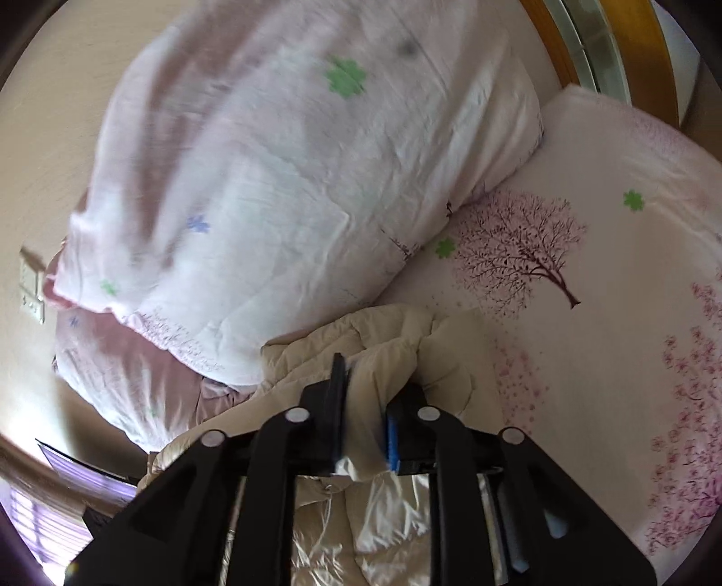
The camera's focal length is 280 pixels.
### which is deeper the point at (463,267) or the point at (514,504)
It would be the point at (463,267).

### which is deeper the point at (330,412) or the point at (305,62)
It would be the point at (305,62).

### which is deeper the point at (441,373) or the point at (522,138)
It would be the point at (522,138).

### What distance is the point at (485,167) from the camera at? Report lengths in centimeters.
About 20 centimeters.

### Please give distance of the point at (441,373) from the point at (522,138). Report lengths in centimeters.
About 22 centimeters apart.

